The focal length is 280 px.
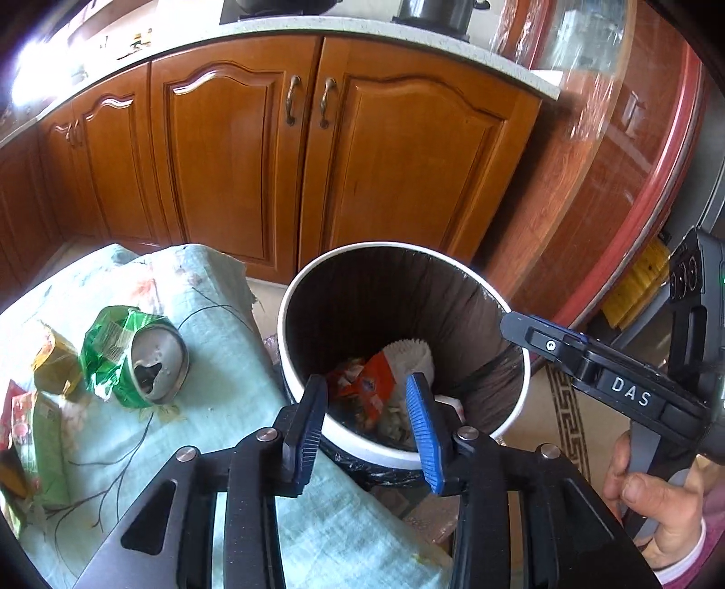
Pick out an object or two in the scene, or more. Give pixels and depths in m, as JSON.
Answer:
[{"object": "trash bin", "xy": [520, 357], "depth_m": 0.216}, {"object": "cloth-covered table", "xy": [217, 407], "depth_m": 0.159}]

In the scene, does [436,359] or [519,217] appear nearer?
[436,359]

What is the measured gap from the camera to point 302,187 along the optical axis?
60.1 cm

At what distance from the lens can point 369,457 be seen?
0.487 feet

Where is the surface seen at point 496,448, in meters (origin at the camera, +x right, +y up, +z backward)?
(0.038, -0.040, -0.068)

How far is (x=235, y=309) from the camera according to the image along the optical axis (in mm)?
237

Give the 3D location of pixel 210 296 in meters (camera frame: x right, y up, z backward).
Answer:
(-0.138, 0.012, -0.225)

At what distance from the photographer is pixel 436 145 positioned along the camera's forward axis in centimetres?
50.3

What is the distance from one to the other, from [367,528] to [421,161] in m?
0.611

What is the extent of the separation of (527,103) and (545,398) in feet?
2.939

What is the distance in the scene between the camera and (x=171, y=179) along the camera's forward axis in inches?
22.58

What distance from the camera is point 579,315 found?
1.163 ft

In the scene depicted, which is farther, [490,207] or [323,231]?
[323,231]

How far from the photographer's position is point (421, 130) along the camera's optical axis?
0.484 metres

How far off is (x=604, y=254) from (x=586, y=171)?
0.203 m

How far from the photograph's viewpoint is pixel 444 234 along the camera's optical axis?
0.662 meters

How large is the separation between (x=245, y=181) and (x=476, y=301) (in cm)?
59.2

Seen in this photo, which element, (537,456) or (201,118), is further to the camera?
(201,118)
